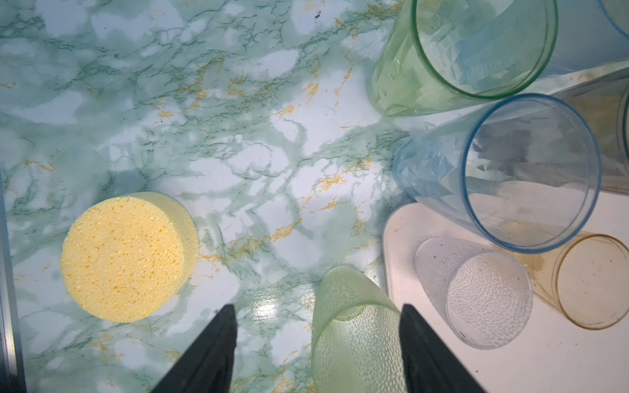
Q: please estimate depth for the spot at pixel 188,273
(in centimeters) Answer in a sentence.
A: Measured from the camera, the spot at pixel 188,273 is 26.5 cm away.
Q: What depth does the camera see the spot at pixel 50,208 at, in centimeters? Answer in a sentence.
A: The camera sees the spot at pixel 50,208 at a depth of 26.3 cm.
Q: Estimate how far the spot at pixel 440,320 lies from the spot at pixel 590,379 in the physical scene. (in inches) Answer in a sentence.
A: The vector from the spot at pixel 590,379 to the spot at pixel 440,320 has a length of 7.5 in.
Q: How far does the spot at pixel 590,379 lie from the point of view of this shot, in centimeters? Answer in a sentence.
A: The z-distance from the camera to the spot at pixel 590,379 is 32.2 cm.
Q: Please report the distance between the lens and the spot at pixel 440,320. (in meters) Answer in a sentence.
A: The spot at pixel 440,320 sits 0.302 m from the camera.
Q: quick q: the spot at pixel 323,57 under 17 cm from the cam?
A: no
